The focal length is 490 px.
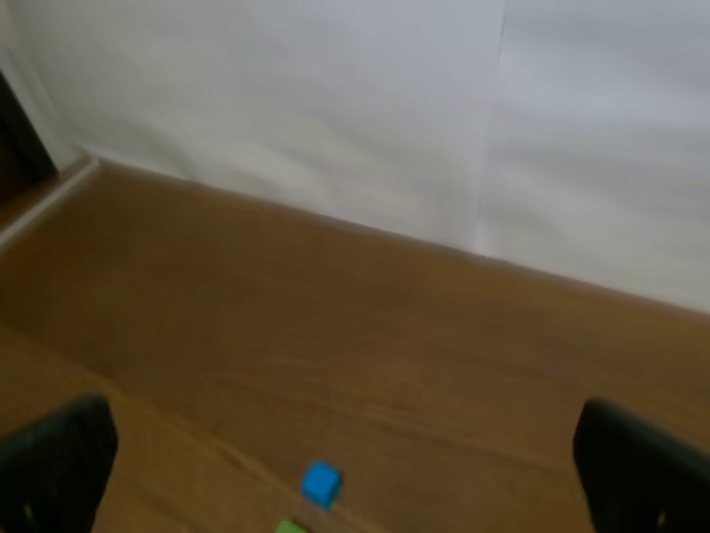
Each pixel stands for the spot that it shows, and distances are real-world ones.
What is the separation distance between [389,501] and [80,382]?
38.1 centimetres

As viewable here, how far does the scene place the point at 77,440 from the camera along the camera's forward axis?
0.278 ft

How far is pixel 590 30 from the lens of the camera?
44.5 cm

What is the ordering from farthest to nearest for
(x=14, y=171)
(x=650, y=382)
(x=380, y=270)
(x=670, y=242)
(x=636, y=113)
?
(x=14, y=171)
(x=380, y=270)
(x=670, y=242)
(x=650, y=382)
(x=636, y=113)

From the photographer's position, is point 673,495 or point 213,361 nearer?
point 673,495

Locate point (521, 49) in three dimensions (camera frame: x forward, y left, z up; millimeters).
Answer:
(484, -164, 214)

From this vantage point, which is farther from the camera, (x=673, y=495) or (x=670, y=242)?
(x=670, y=242)

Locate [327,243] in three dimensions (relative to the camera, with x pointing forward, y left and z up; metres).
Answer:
(0.710, 0.041, 0.033)

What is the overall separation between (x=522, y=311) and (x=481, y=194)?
0.15 metres

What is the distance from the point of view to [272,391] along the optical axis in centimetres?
53.2

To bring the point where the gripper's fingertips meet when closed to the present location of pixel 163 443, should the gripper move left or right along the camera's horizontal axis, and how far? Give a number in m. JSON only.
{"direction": "left", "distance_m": 0.197}

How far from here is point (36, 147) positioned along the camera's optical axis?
1.03 m

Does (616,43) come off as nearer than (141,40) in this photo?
Yes

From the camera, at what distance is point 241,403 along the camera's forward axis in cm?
52.3

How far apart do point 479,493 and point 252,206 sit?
0.55 m

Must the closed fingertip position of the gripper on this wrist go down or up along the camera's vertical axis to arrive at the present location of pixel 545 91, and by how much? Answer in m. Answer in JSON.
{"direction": "up", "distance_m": 0.210}

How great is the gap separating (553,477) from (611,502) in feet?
1.35

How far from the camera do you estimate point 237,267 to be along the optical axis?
26.98 inches

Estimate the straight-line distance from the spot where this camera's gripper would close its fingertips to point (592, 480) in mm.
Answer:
49

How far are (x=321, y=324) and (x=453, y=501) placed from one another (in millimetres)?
249

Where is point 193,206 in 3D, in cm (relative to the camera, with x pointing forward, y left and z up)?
(80.4, 27.2, 10.0)

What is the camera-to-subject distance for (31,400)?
1.782 feet

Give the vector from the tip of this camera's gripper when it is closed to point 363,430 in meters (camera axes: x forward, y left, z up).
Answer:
(0.394, -0.011, -0.135)

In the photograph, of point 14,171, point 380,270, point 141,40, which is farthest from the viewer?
point 14,171

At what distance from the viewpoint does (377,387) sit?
52.8 cm

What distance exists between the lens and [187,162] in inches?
33.94

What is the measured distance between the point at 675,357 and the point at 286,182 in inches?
22.51
